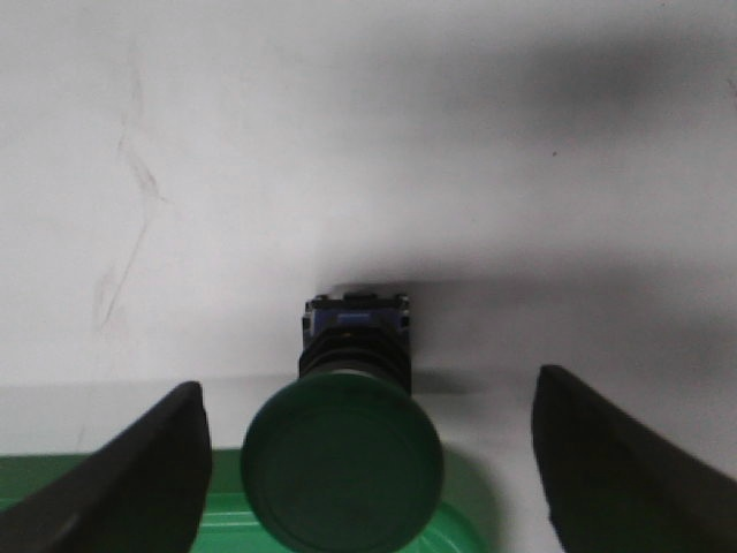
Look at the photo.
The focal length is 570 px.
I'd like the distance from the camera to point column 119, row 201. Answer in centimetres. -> 17.7
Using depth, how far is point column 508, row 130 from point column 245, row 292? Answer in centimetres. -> 9.4
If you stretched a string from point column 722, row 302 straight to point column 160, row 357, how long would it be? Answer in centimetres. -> 17.5
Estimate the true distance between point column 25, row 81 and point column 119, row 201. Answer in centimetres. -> 4.4
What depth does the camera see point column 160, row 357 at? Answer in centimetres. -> 18.4
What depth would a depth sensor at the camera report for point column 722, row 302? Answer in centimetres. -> 17.3
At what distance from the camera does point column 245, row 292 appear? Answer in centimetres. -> 17.9
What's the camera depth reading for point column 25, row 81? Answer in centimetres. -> 17.2
